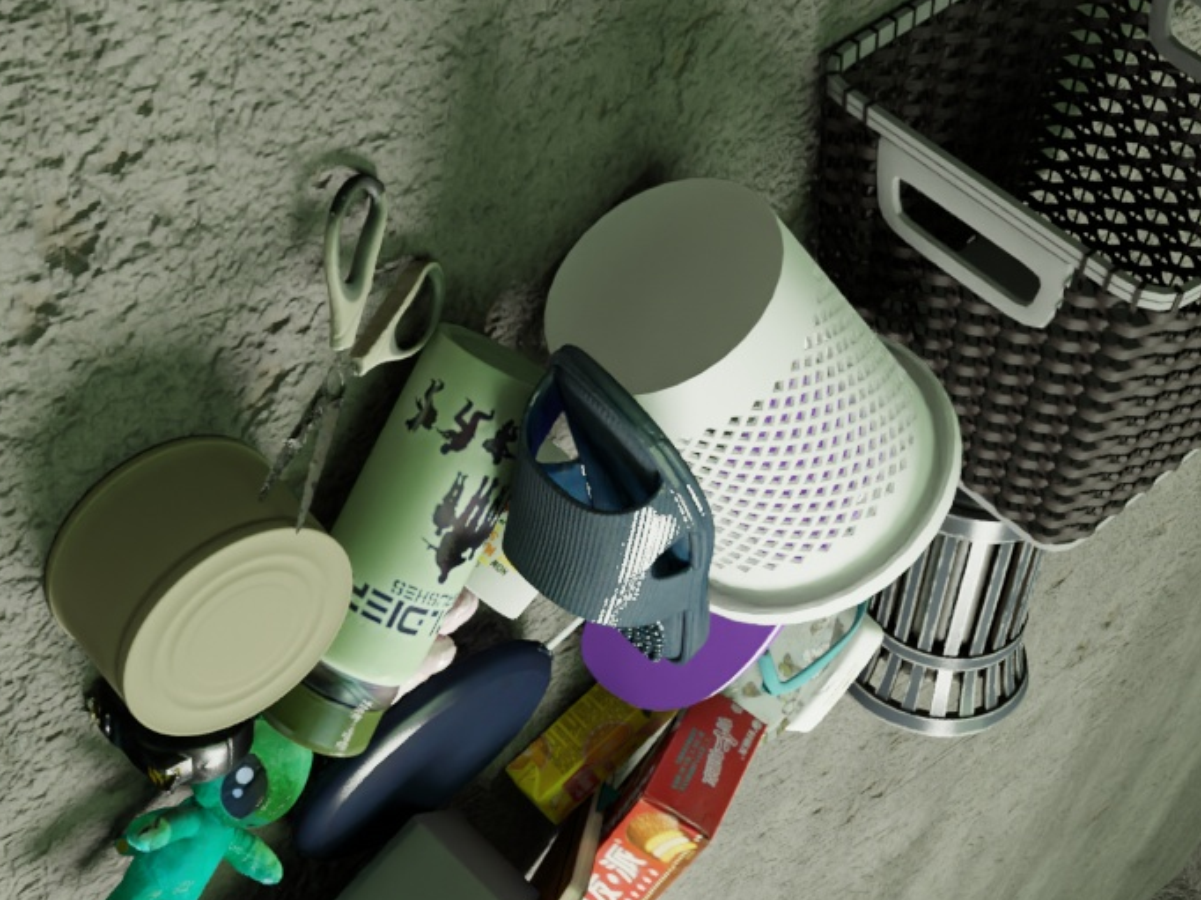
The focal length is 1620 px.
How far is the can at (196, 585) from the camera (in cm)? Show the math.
Edges: (107, 473), (287, 692)
Actual size across the line of sight ~ 13.6 cm
Apparent size = sqrt((287 - 107)**2 + (692 - 473)**2) = 283 px
Distance = focal length * actual size / apparent size = 1620 * 13.6 / 283 = 77.9 cm
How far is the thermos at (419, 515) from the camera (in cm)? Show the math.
Edges: (503, 346), (307, 749)
Actual size across the line of sight ~ 23.4 cm
Apparent size = sqrt((503 - 307)**2 + (749 - 346)**2) = 448 px
Distance = focal length * actual size / apparent size = 1620 * 23.4 / 448 = 84.6 cm
